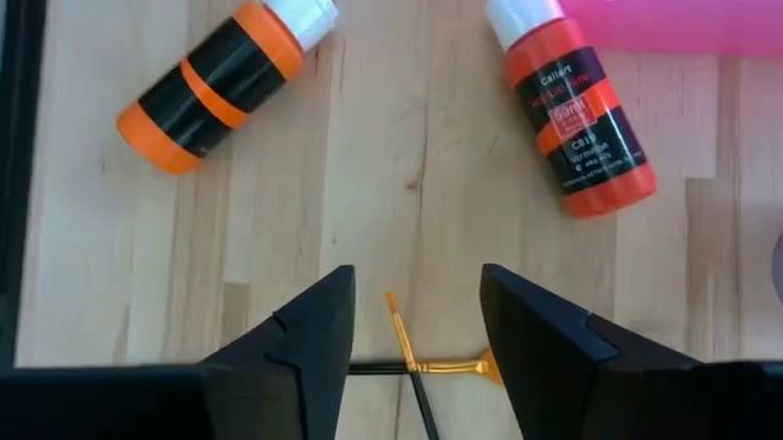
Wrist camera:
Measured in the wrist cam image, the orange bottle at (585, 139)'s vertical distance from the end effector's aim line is 3.0 cm up.
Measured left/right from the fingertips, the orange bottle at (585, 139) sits 6.4 cm to the right.
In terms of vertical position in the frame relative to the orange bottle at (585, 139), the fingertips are further down.
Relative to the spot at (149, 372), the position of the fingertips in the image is higher.
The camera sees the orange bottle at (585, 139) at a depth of 15.0 cm.
